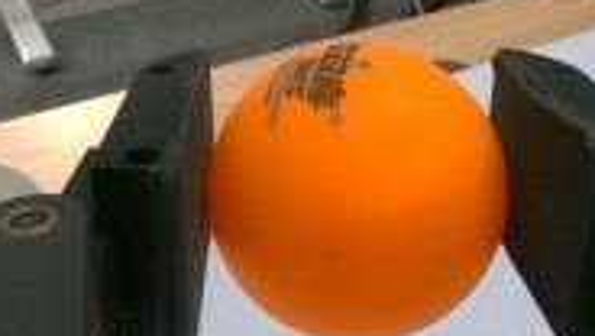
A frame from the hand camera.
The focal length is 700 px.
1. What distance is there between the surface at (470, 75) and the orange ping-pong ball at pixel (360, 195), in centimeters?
About 46.4 centimetres.
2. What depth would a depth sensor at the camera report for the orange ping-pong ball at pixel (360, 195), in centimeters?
About 9.2 centimetres.
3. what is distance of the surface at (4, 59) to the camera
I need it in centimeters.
About 158.6 centimetres.
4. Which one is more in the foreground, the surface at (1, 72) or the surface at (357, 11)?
The surface at (1, 72).
